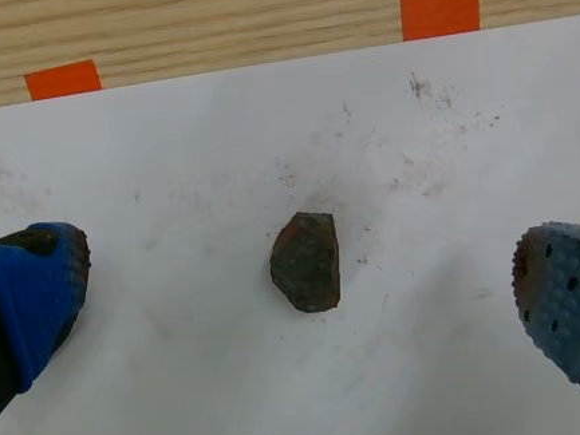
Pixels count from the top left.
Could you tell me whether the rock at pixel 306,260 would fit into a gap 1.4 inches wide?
yes

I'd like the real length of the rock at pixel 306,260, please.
approx. 1.1 inches

